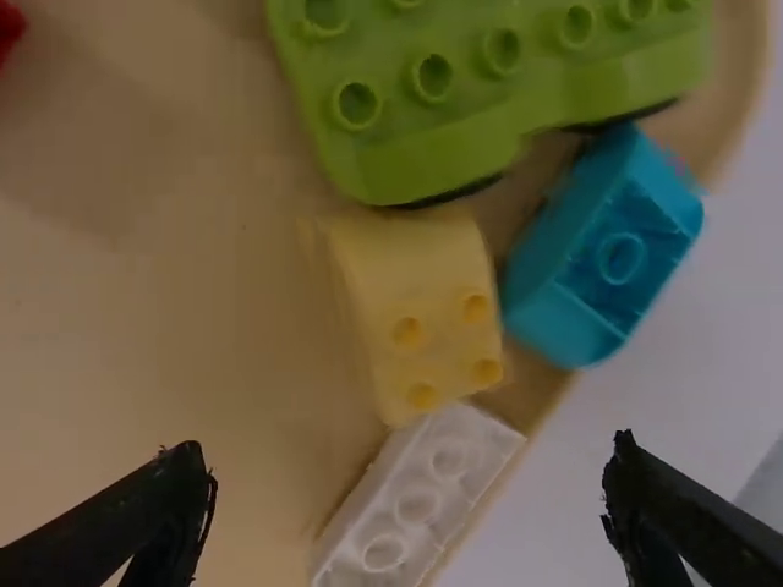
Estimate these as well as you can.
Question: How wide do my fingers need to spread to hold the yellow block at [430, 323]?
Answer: 34 mm

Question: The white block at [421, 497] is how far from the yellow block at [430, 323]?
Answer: 55 mm

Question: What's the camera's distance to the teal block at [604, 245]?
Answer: 115 mm

